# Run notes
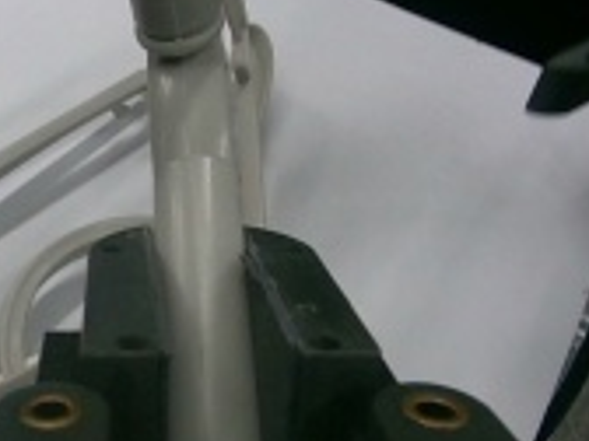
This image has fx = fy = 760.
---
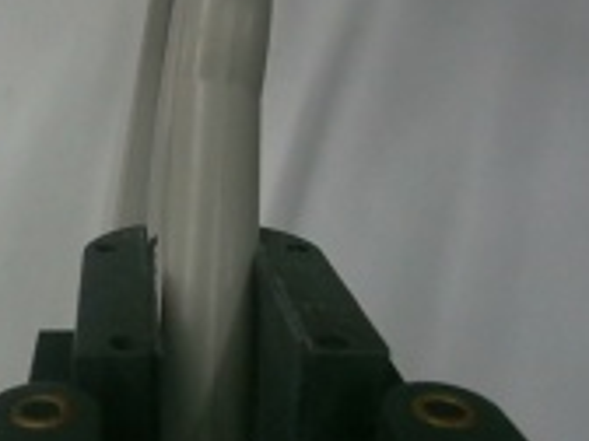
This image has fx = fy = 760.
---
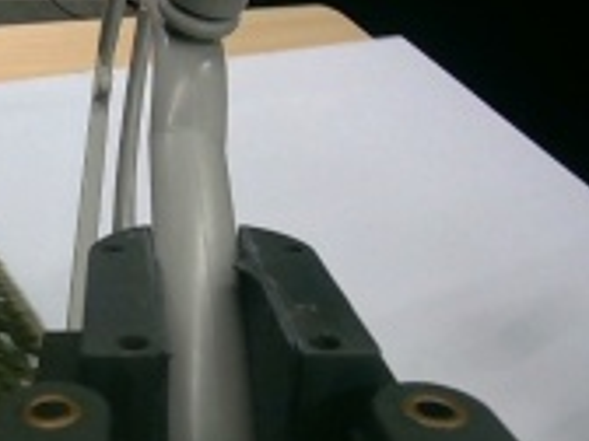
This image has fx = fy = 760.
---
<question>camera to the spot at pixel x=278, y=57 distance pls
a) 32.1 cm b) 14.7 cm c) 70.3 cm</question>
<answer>c) 70.3 cm</answer>
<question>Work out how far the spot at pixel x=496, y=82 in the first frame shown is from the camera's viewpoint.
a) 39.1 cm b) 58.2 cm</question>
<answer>b) 58.2 cm</answer>
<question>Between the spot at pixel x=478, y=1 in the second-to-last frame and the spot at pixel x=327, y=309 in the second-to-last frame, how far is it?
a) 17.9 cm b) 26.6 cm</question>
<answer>a) 17.9 cm</answer>
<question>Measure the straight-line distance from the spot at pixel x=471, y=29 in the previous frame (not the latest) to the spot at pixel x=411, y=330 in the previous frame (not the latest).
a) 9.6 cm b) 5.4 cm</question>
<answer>a) 9.6 cm</answer>
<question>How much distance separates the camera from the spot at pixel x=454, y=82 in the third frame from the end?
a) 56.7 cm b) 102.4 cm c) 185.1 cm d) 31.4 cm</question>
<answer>a) 56.7 cm</answer>
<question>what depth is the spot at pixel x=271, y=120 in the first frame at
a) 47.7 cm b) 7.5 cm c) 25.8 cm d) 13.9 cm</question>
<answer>a) 47.7 cm</answer>
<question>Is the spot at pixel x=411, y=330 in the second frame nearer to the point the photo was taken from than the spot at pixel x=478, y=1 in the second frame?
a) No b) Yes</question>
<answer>b) Yes</answer>
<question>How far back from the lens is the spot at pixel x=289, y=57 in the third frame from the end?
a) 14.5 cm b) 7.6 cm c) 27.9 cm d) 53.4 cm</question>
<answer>d) 53.4 cm</answer>
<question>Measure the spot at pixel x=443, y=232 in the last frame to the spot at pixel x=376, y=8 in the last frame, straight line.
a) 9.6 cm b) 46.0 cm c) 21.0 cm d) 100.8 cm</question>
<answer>d) 100.8 cm</answer>
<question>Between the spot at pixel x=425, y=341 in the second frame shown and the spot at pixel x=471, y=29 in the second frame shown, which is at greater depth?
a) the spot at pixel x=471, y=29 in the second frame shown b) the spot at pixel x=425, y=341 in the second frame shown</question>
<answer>a) the spot at pixel x=471, y=29 in the second frame shown</answer>
